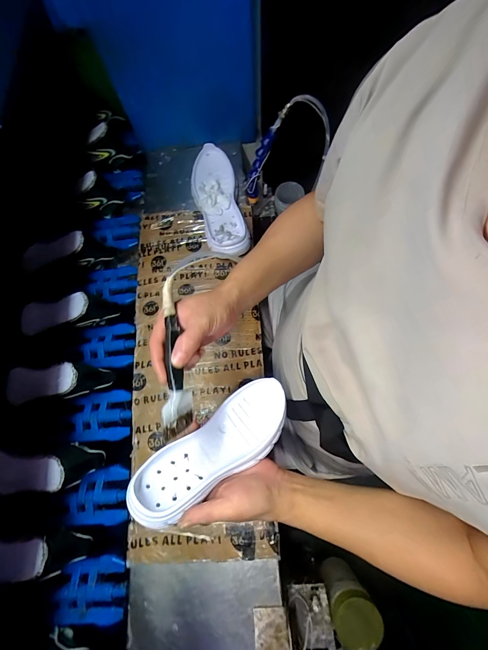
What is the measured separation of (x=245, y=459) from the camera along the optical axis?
1.198ft

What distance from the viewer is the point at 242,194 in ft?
2.161

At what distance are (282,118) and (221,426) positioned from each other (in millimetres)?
539

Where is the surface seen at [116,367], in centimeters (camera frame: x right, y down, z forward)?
(-26.5, 8.8, 59.9)

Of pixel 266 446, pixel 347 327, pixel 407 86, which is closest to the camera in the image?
pixel 407 86

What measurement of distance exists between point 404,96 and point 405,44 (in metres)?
0.046

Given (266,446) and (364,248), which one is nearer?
(364,248)

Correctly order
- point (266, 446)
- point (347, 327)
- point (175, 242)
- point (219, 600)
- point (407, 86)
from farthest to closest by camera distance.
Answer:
point (175, 242)
point (219, 600)
point (266, 446)
point (347, 327)
point (407, 86)

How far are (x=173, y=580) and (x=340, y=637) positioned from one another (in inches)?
10.95

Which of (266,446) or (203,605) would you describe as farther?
(203,605)

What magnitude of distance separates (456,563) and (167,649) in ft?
1.433

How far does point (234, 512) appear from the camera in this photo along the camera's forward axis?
0.321m

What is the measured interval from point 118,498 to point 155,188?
66.0cm

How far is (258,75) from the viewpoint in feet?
1.984

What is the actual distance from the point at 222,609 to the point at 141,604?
0.411 feet

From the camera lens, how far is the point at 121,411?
1.835ft

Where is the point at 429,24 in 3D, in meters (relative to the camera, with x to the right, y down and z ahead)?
(0.140, -0.228, 0.218)

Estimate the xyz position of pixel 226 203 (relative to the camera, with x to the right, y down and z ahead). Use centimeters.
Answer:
(-3.9, -26.6, 62.9)

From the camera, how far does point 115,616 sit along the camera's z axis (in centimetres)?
47.0

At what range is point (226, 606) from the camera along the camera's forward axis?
43.8 cm

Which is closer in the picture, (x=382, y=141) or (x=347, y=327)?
(x=382, y=141)

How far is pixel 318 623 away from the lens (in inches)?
18.47

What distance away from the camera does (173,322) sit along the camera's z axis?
13.05 inches
